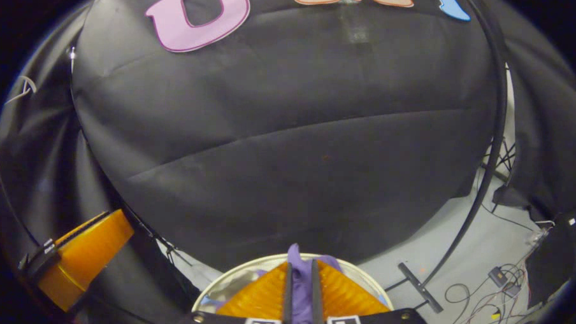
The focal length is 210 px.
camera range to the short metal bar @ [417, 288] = 61.7 centimeters
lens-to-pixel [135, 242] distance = 46.6 centimeters
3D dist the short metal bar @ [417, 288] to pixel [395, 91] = 92.4 centimeters
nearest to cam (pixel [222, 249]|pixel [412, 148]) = pixel [412, 148]
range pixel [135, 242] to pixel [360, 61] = 85.8 centimeters
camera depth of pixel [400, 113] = 46.5 centimeters
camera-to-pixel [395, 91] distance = 44.0 centimeters
